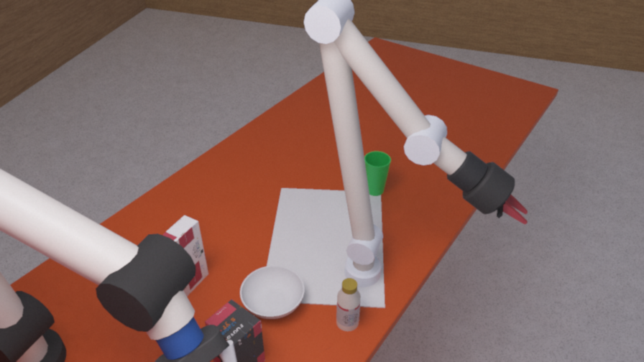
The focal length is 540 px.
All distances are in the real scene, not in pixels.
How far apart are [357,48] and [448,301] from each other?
5.080 ft

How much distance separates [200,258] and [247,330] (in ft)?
0.869

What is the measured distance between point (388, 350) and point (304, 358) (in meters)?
1.029

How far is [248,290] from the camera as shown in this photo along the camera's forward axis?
1.128 meters

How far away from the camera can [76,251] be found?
0.691 meters

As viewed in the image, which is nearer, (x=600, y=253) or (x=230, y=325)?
(x=230, y=325)

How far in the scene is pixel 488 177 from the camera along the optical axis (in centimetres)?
89.7

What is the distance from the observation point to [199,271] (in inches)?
45.47

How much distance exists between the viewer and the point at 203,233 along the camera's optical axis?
1293mm

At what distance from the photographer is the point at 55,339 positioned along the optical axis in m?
1.020

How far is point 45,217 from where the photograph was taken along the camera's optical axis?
0.693 m

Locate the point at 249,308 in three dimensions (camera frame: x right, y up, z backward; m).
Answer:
(-0.145, -0.254, -1.068)

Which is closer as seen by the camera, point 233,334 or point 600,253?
point 233,334

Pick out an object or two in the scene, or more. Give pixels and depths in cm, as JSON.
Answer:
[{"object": "box", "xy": [239, 332], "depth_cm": 92.7}, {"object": "cup", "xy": [376, 172], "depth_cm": 133.8}, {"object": "bottle", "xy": [348, 305], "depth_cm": 102.6}, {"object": "bowl", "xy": [272, 291], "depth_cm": 114.7}]

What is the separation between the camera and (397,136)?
161.8 centimetres

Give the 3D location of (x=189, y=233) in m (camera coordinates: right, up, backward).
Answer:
(-0.267, -0.106, -1.076)

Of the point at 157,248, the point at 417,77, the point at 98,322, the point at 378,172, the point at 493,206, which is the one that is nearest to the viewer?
the point at 157,248

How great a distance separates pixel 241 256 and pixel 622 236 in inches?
77.74
